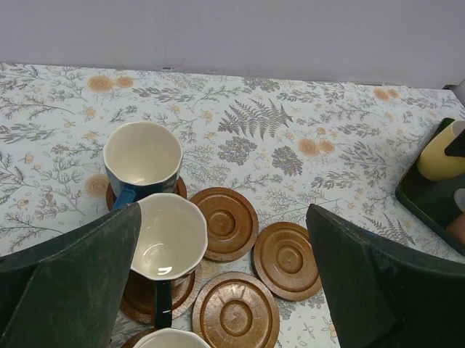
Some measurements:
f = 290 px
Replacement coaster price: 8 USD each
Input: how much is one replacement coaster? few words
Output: 8 USD
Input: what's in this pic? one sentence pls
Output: Two dark gripper fingers reach over a table with a floral cloth, with pale-lined cups, round coasters and a dark container at the right.
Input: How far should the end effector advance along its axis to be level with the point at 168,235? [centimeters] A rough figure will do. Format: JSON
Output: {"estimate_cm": 5}
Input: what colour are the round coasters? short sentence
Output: The coasters are brown.
